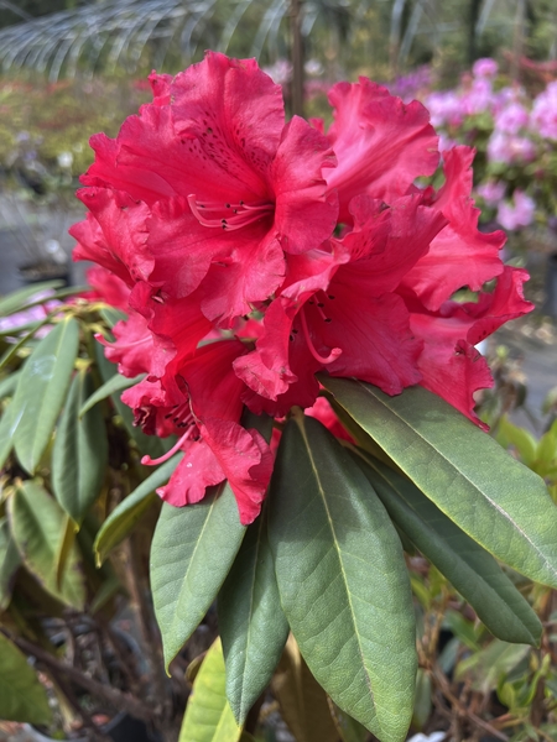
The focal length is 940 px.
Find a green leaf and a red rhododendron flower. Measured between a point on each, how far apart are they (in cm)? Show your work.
Green leaf: at (343, 580), depth ~ 32.5 cm
Red rhododendron flower: at (284, 264), depth ~ 31.4 cm
Difference across the image ~ 11.0 cm
Depth difference = 32.5 - 31.4 = 1.1 cm
Total distance = sqrt(difference across the image**2 + depth difference**2) = sqrt(11.0**2 + 1.1**2) = 11.1 cm
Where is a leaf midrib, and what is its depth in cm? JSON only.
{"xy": [341, 563], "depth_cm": 32.9}
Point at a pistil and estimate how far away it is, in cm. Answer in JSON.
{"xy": [228, 213], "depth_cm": 34.6}
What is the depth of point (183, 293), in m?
0.322
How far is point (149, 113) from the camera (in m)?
0.323
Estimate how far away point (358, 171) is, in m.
0.352
